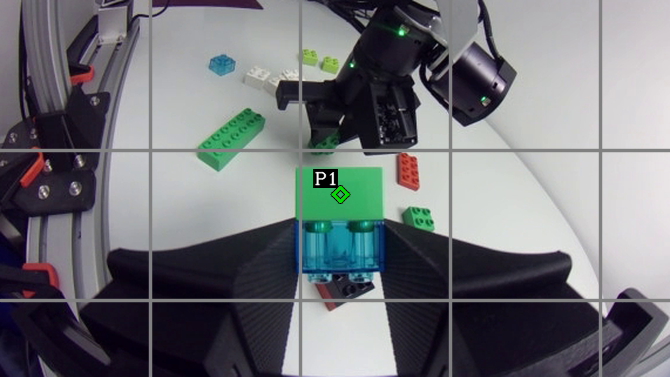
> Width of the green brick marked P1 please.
approximately 1.9 centimetres
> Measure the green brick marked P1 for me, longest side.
approximately 3.2 centimetres
